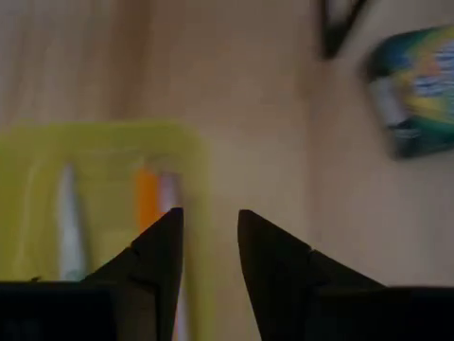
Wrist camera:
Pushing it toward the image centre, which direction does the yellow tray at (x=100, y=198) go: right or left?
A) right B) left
A
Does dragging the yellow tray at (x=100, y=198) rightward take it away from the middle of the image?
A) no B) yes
A
